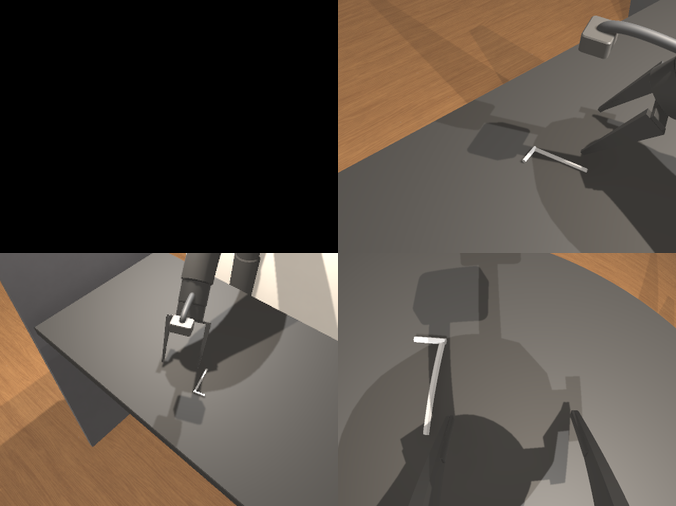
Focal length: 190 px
Prompt: Camera-to-surface at (618, 311) range?
Response: It's 0.155 meters away.

Prompt: depth from camera for the hex key located at (433, 377)
Response: 0.139 meters, roughly.

Prompt: Compute the depth of the surface at (590, 385) in camera coordinates.
Response: It's roughly 0.143 meters from the lens.

Prompt: Find the distance between the surface at (346, 447) and the camera.
Response: Roughly 0.132 meters.

Prompt: distance camera the surface at (445, 361)
Response: Close to 0.146 meters.

Prompt: What's the range from the camera to the surface at (582, 326)?
Response: It's about 0.151 meters away.

